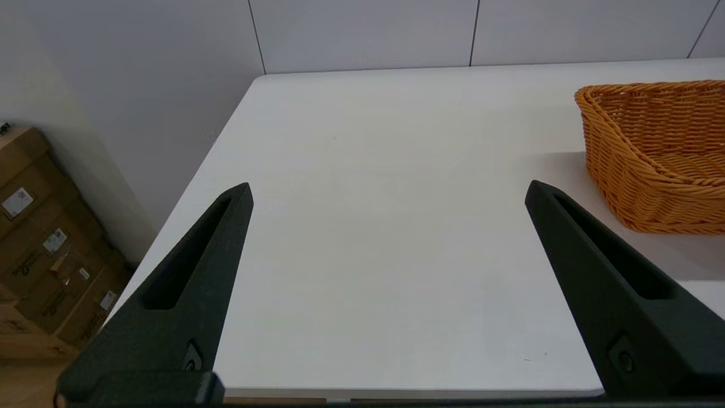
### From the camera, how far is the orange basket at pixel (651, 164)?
32.6 centimeters.

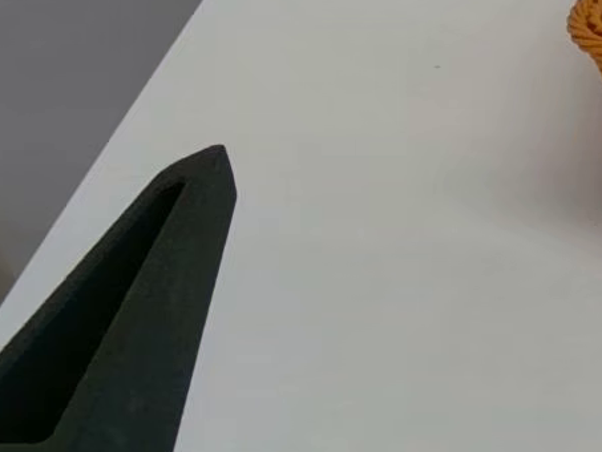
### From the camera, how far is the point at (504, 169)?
43.8 centimeters.

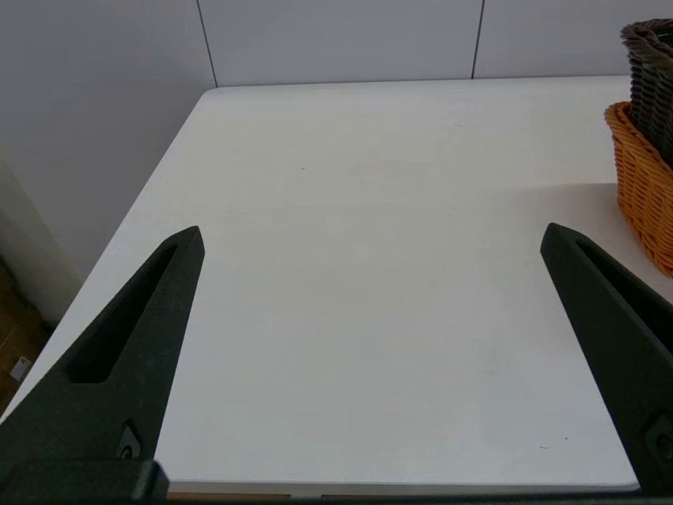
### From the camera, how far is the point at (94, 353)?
7.8 centimeters.

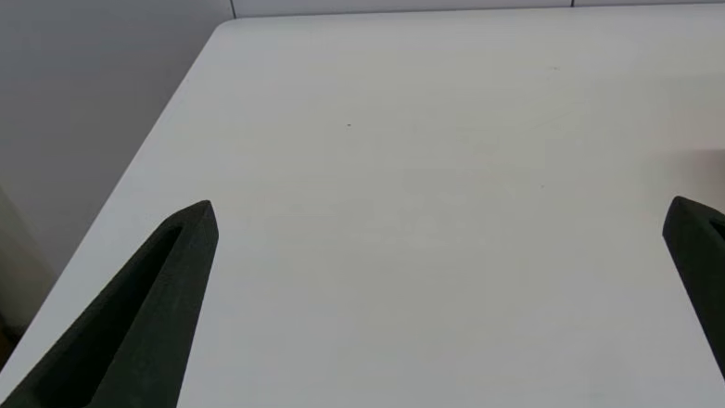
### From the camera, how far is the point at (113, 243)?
43.0 centimeters.

